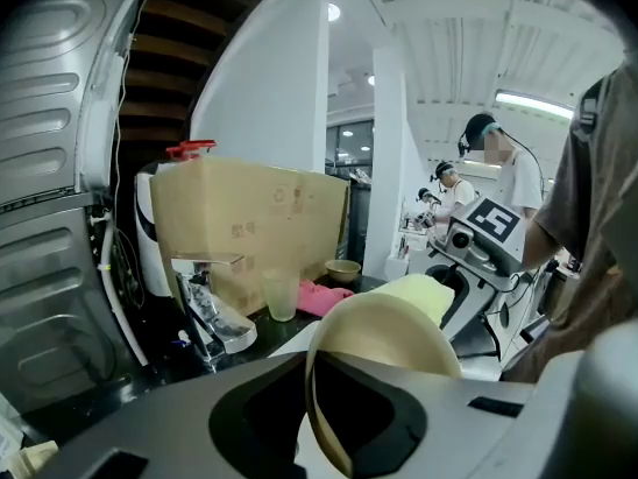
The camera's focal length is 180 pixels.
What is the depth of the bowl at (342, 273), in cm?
56.9
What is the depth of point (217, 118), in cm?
111.2
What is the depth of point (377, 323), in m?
0.137
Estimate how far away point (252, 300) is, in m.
0.399
